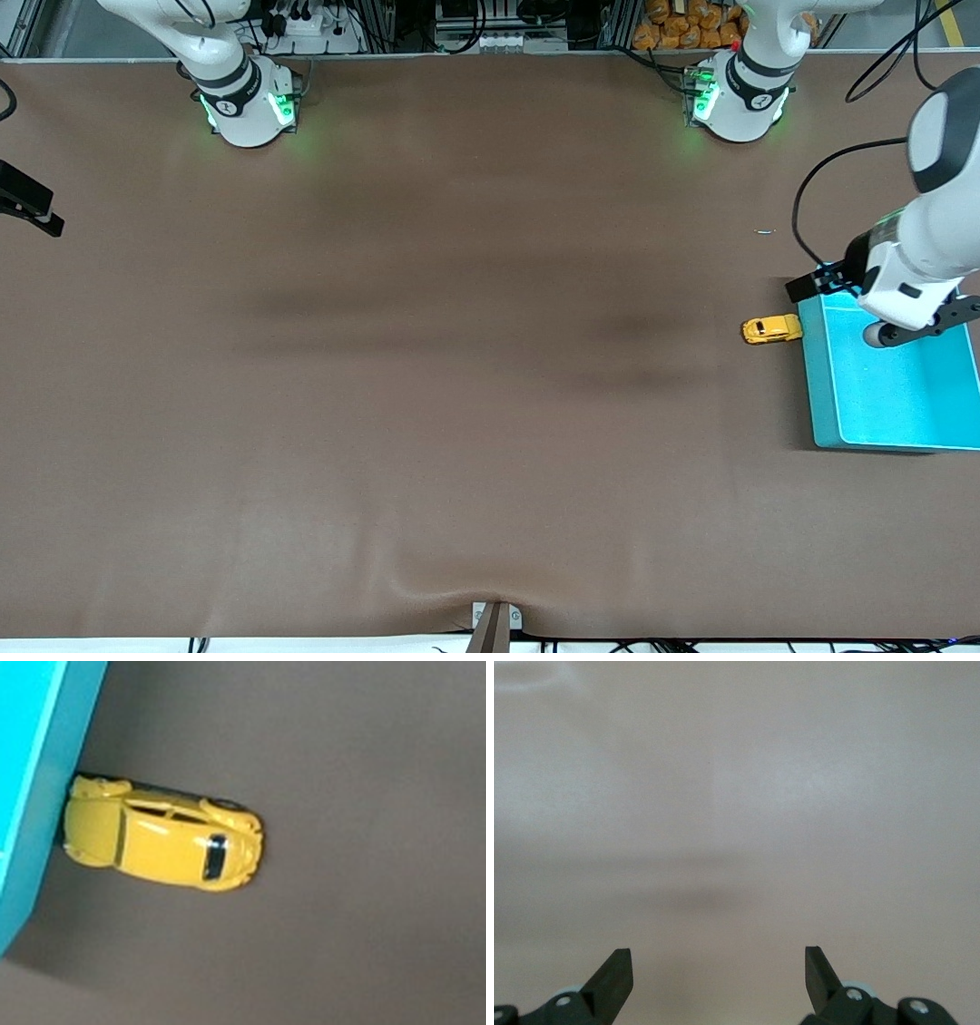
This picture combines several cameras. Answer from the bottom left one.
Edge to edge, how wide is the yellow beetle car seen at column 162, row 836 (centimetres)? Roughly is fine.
5 centimetres
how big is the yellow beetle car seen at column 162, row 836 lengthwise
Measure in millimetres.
107 millimetres
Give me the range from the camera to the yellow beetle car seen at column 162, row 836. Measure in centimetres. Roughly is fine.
42 centimetres
